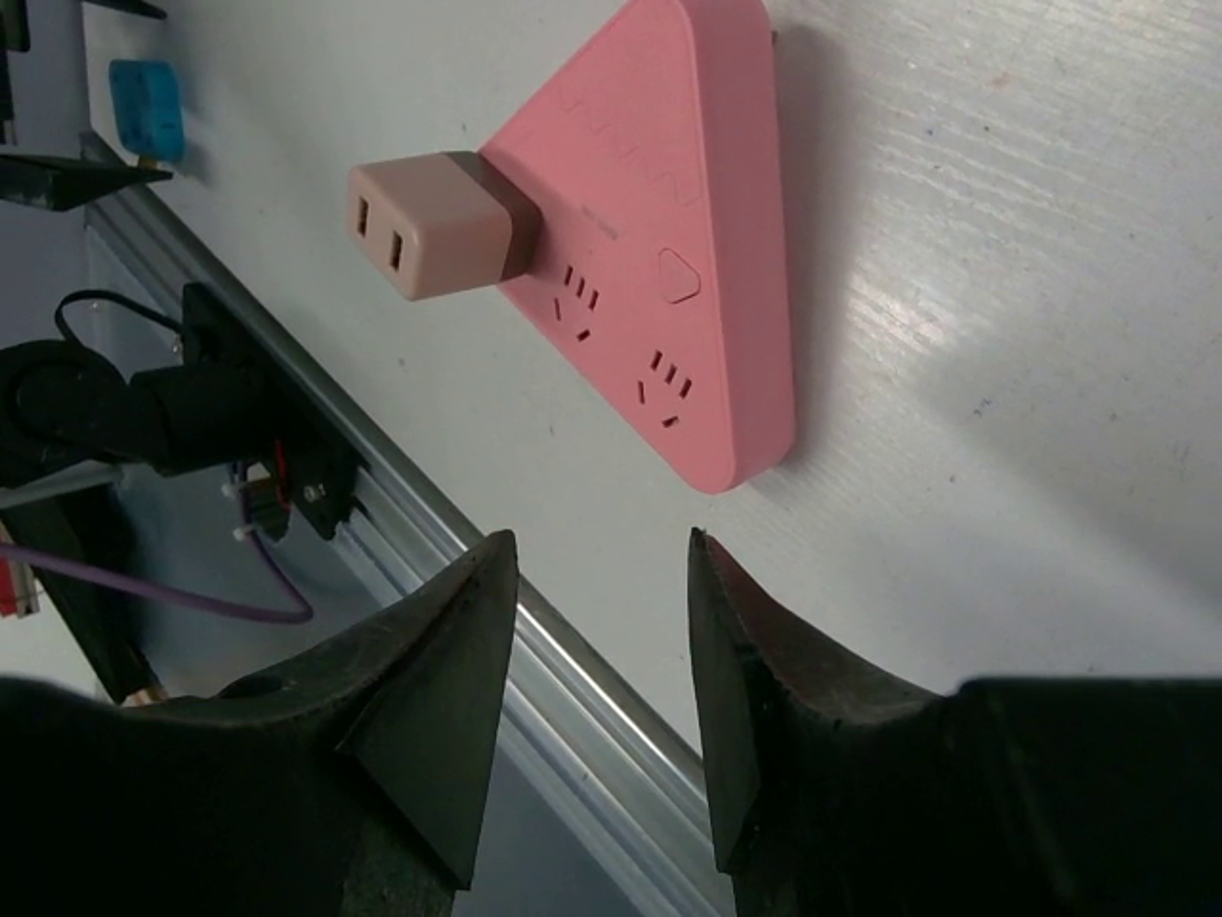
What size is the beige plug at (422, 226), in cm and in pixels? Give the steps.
Real span ≈ 5.6 cm
Endpoints: (355, 238), (537, 208)
Apparent span = √((537 - 355)² + (238 - 208)²) = 184 px
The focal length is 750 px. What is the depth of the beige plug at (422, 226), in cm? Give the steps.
Distance from the camera = focal length × real span / apparent span = 750 × 5.6 / 184 = 22.8 cm
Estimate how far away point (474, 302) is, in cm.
32.1
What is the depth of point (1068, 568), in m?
0.193
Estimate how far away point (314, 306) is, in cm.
41.2
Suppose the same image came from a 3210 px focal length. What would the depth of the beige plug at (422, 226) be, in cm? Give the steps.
Distance from the camera = focal length × real span / apparent span = 3210 × 5.6 / 184 = 97.7 cm
